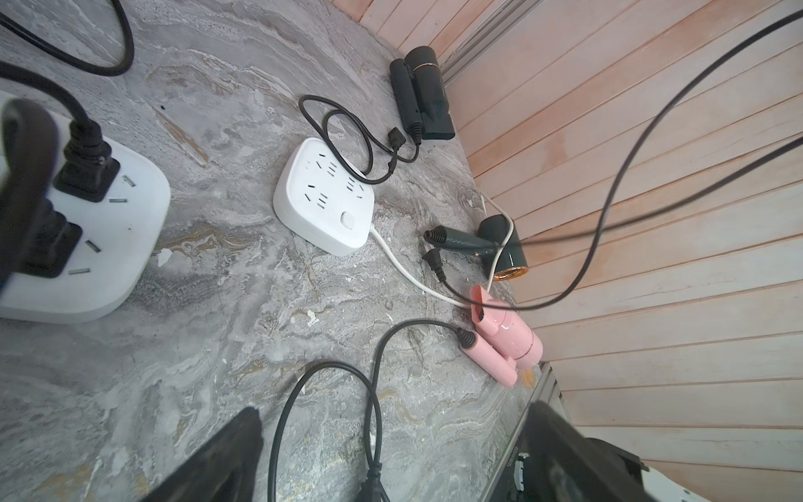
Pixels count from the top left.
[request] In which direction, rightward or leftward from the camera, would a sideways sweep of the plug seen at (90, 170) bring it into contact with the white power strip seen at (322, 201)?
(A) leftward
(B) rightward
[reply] B
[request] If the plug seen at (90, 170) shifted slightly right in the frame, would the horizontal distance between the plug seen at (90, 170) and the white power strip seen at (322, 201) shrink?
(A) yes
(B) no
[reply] A
